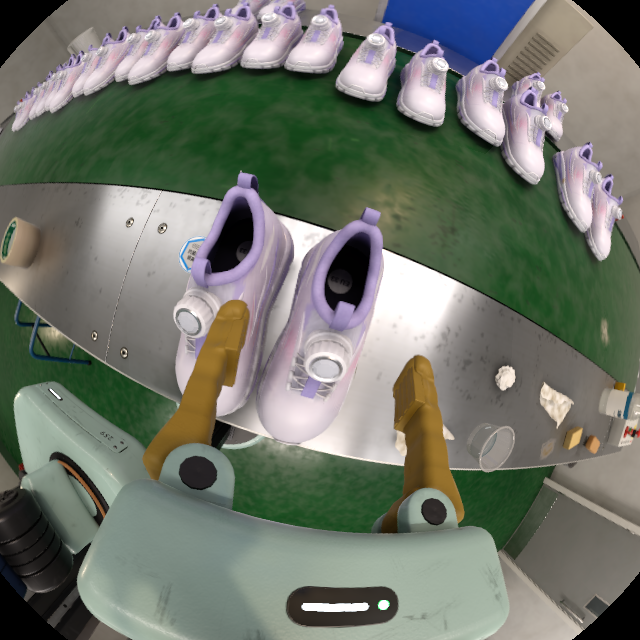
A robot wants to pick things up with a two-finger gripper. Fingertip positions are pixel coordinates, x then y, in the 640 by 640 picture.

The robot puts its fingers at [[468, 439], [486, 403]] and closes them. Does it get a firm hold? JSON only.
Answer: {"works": false, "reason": "finger_hits_object"}

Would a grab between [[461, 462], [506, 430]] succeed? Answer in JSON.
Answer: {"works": true}

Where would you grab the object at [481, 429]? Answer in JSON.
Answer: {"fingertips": [[462, 449], [503, 422]]}

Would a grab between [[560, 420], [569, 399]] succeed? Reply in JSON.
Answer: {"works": false, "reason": "off_balance"}

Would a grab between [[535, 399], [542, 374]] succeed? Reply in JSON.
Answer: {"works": false, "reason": "slips"}

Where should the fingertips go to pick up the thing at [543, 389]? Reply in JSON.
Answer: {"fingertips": [[551, 408], [558, 386]]}

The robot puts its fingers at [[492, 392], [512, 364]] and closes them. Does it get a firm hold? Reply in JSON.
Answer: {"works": true}

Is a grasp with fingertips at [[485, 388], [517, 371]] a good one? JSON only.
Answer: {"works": true}

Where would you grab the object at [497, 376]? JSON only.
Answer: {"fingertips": [[497, 396], [506, 358]]}

